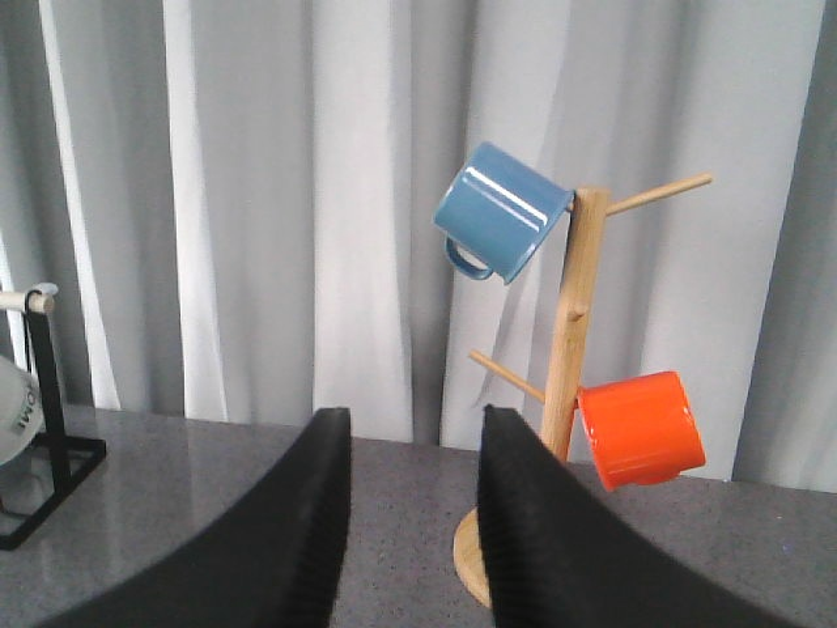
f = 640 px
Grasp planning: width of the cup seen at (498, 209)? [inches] 2.6
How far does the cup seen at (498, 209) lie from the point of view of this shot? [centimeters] 39.6
